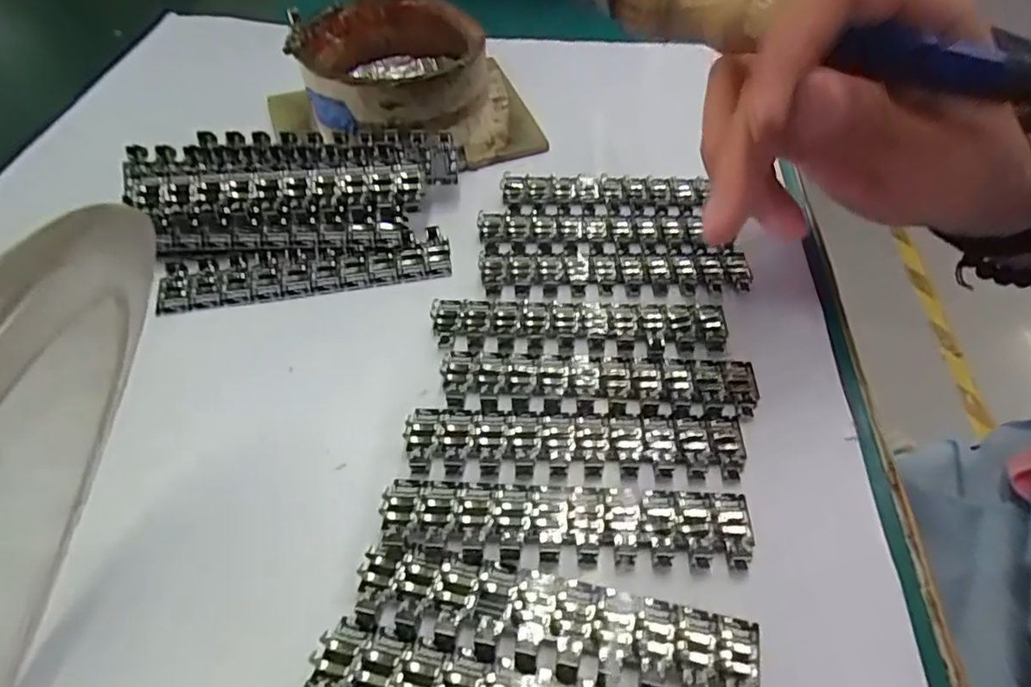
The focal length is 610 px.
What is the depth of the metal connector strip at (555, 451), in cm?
20.1
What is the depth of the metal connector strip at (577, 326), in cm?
23.0
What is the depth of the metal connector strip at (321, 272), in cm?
24.3
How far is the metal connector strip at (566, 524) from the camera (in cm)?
18.4
